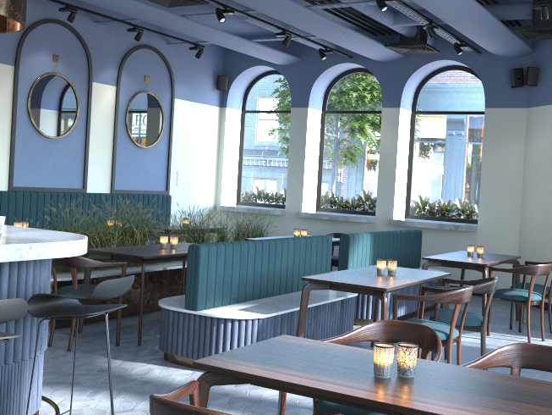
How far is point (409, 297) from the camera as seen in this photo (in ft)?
17.3

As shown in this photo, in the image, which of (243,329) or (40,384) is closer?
(40,384)

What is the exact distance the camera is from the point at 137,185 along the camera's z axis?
37.1 ft

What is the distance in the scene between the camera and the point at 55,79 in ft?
32.2

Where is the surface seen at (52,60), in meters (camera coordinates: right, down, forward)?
(-2.89, -1.90, 9.76)

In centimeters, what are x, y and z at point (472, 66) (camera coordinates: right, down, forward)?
(283, -203, 1072)

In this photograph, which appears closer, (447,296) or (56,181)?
(447,296)

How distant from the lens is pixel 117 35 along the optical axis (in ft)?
35.2

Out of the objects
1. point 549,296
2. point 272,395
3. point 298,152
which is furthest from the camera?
point 298,152

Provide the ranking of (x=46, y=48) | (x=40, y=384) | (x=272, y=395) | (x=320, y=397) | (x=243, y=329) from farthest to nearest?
(x=46, y=48)
(x=243, y=329)
(x=272, y=395)
(x=40, y=384)
(x=320, y=397)

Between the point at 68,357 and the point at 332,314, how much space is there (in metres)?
2.29

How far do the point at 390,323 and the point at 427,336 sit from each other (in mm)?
206

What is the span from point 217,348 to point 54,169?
520 cm

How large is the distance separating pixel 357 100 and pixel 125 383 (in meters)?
7.92

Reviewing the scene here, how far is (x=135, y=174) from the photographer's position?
443 inches

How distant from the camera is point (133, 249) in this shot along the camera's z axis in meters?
6.98

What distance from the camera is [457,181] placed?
11.3m

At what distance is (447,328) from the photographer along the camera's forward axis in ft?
17.8

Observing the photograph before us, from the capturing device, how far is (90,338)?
21.7 ft

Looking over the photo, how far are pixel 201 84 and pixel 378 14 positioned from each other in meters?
4.08

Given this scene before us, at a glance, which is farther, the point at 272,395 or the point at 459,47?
the point at 459,47

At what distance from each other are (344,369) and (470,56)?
8.71 m

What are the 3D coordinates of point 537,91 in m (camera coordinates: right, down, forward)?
(3.56, -1.57, 10.11)
